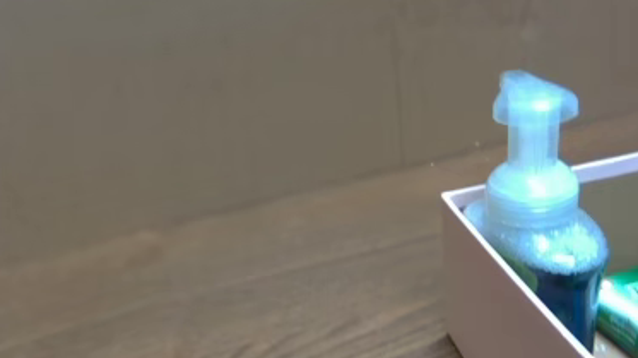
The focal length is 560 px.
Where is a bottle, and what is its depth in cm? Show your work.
Pixel: (543, 235)
Opposite edges: (475, 226), (578, 205)
Size in pixels = √((578 − 475)² + (226 − 205)²) = 105 px
Physical size ≈ 4.9 cm
Distance from the camera = focal length × physical size ÷ size in pixels = 560 × 4.9 ÷ 105 = 26.1 cm
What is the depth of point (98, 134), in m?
0.556
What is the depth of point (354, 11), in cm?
54.3
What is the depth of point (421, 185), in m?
0.577
